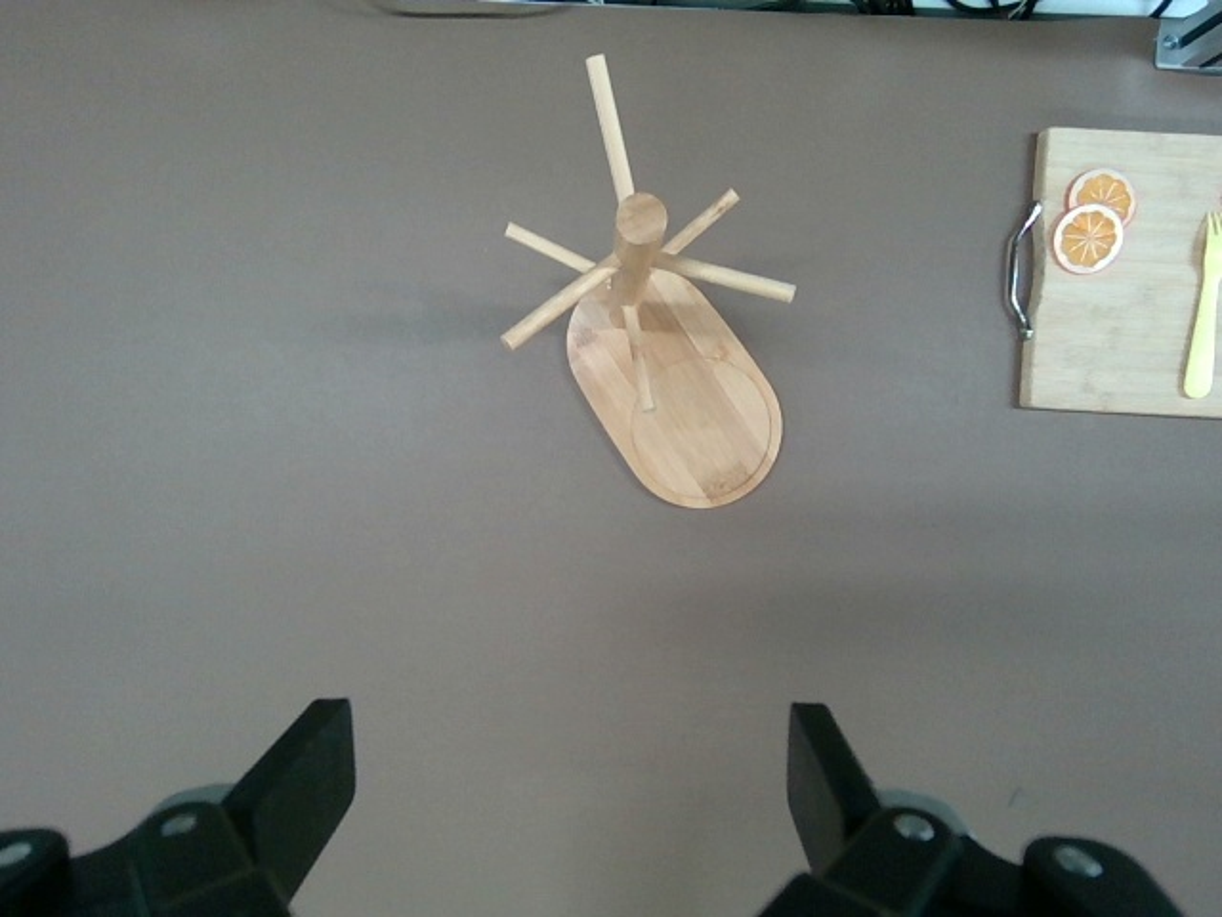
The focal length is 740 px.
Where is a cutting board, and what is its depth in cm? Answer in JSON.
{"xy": [1104, 352], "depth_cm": 63.2}
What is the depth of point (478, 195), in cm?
62.6
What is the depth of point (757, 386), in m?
0.63
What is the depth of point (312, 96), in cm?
61.8
